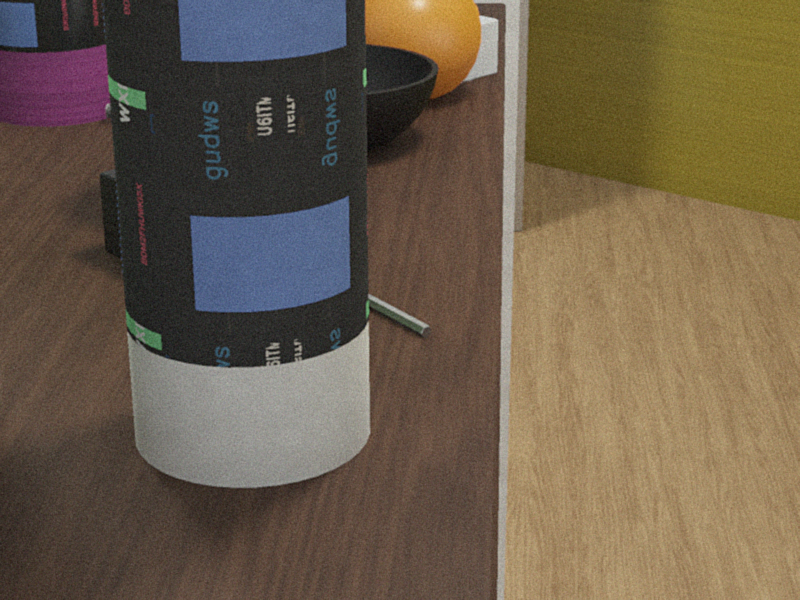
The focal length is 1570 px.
Taking the surface at x=338, y=0 as the closer one, how much farther is the surface at x=664, y=533?
1. 86.4 centimetres 2. 367.1 centimetres 3. 178.1 centimetres
3
Taking the surface at x=481, y=3 as the closer one, how much farther is the surface at x=734, y=63?
1. 466.1 centimetres 2. 953.0 centimetres 3. 227.9 centimetres
3
Taking the surface at x=7, y=2 as the closer one, how much farther is the surface at x=637, y=17?
1. 723.9 centimetres 2. 165.6 centimetres 3. 270.8 centimetres 4. 442.8 centimetres
3
I want to know how far the surface at x=247, y=477 is from the camera.
1. 86.3 centimetres 2. 47.6 centimetres
2
